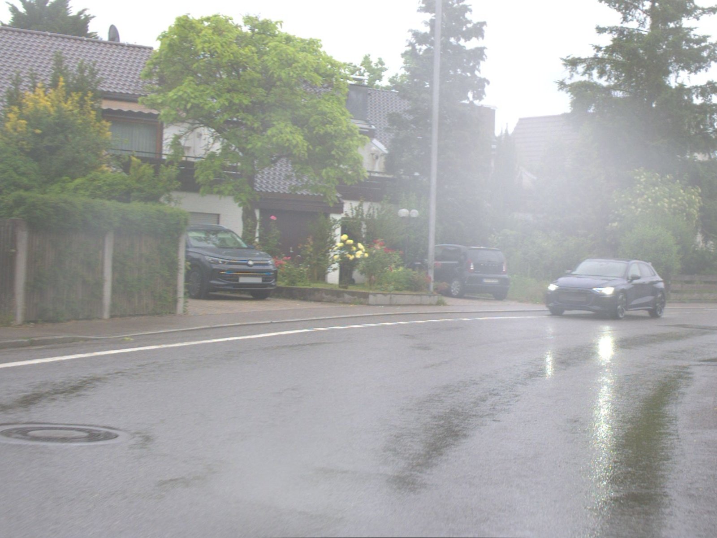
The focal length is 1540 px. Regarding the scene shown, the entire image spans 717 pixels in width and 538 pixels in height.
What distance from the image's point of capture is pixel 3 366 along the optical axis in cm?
1636

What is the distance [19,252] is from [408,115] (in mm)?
28793

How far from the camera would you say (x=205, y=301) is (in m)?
31.4

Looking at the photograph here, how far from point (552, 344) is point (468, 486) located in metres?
14.4

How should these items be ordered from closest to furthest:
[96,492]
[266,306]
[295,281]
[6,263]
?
[96,492]
[6,263]
[266,306]
[295,281]

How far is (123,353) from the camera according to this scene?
740 inches

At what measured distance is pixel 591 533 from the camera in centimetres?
823

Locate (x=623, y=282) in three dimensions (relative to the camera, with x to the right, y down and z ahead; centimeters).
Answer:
(627, 31, 3624)

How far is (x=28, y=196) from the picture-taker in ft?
77.8

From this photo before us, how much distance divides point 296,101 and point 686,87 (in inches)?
909

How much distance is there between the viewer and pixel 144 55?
47.8 meters

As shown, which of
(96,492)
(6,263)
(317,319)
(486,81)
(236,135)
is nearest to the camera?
(96,492)

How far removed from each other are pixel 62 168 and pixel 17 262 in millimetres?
7139

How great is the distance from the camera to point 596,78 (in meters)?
57.8

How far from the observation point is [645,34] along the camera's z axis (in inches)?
2335

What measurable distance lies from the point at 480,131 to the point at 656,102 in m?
11.6

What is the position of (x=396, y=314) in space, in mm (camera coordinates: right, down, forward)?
(748, 901, 30273)

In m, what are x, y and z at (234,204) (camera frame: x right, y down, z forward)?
(-3.52, -1.82, 43.71)

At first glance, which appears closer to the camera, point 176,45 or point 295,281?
point 295,281

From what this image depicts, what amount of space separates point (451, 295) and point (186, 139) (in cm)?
769

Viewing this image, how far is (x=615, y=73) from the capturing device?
194 feet

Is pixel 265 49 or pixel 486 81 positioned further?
pixel 486 81

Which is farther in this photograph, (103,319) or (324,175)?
(324,175)
